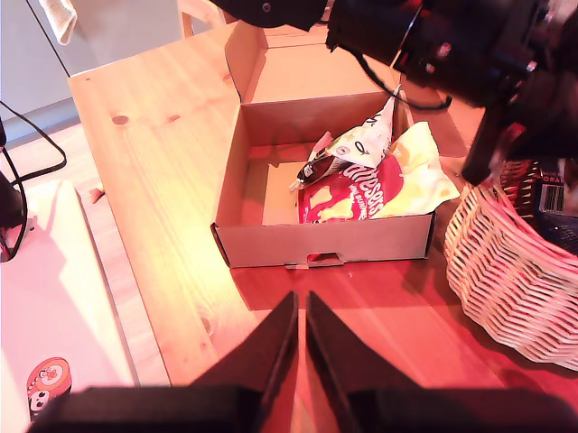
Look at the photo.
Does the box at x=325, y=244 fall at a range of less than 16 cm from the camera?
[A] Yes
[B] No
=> B
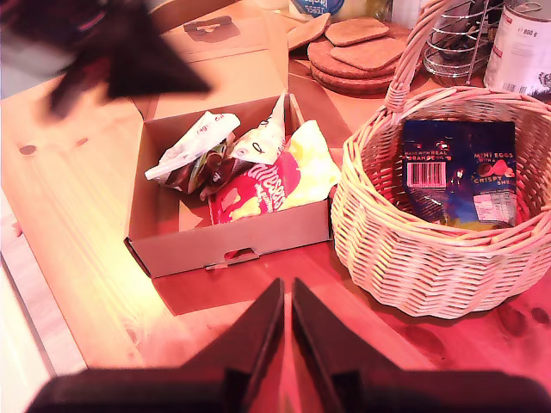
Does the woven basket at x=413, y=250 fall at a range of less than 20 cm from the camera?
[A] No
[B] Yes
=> A
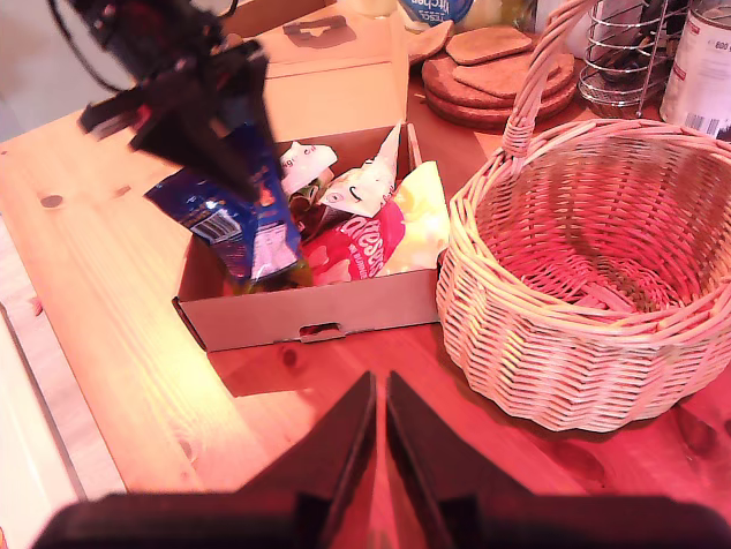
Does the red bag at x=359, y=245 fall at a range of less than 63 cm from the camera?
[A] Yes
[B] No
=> A
